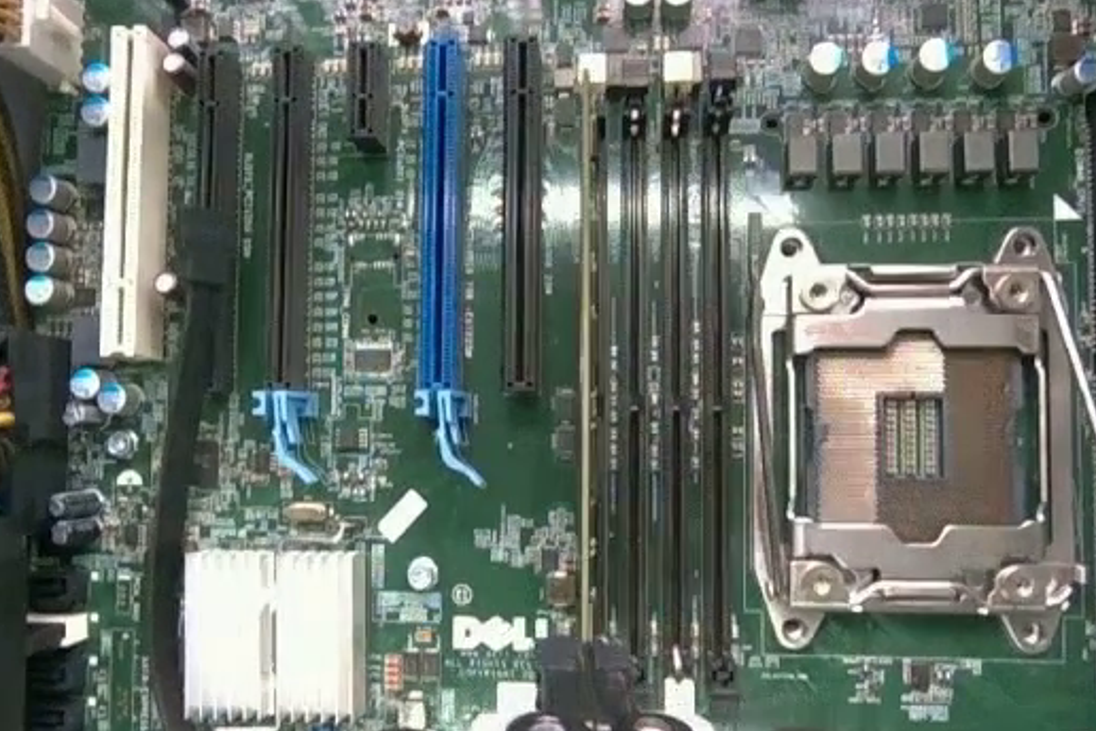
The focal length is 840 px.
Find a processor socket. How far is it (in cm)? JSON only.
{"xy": [912, 432], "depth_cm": 20.3}
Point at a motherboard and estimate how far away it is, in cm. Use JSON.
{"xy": [661, 319], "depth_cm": 21.0}
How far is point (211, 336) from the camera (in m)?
0.209
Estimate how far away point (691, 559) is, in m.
0.206
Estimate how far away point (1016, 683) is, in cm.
20.0
